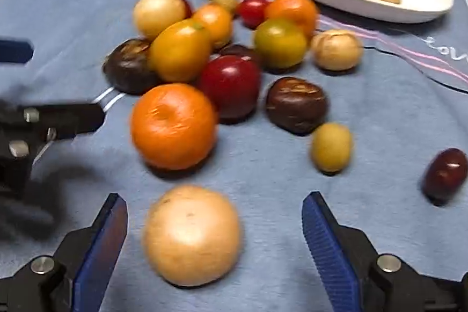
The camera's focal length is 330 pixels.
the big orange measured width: 0.044 metres.
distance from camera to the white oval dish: 0.274 metres.
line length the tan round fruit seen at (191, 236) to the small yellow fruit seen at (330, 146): 0.092 metres.
